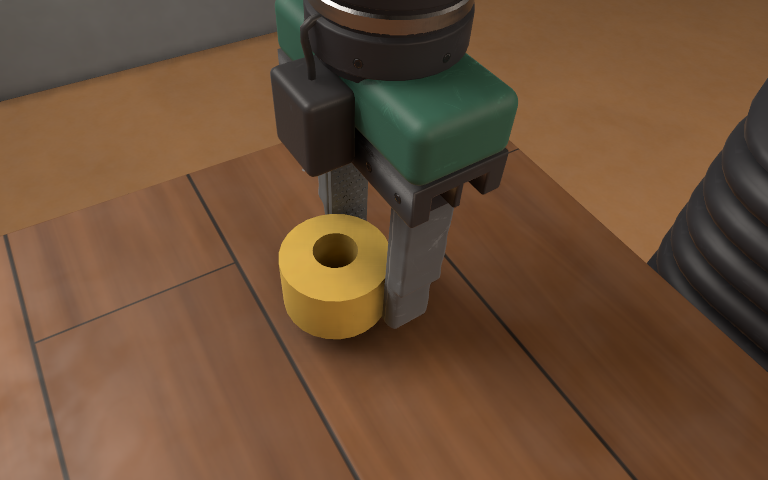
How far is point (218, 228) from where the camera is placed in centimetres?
38.5

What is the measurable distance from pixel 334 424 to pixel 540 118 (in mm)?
1513

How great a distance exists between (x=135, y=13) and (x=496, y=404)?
5.519 ft

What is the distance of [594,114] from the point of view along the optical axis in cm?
169.2

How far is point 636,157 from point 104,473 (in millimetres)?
1569

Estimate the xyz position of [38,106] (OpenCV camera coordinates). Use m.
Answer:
(-0.950, -0.367, 1.592)

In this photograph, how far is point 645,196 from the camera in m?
1.475

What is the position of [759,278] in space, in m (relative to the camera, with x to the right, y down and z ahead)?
(0.298, 0.031, 0.459)

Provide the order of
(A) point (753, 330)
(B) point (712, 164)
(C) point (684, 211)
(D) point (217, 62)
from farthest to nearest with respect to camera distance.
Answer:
(D) point (217, 62), (C) point (684, 211), (B) point (712, 164), (A) point (753, 330)

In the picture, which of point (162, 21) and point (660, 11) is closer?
point (162, 21)

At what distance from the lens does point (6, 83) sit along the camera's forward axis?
1573mm

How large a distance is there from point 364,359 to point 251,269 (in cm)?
9.5

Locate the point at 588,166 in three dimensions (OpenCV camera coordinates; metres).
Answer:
(0.544, -0.195, 1.540)

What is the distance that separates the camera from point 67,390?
0.307m

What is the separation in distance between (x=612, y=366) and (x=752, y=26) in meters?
2.279

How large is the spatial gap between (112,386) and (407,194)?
0.668ft

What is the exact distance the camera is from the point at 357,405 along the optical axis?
309 mm

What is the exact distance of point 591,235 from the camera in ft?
1.304

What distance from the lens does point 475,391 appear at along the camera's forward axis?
0.317 m

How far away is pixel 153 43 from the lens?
5.617 feet

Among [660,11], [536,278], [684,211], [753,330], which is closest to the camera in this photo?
[536,278]

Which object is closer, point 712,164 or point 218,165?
point 218,165

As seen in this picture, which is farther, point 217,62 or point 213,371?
point 217,62
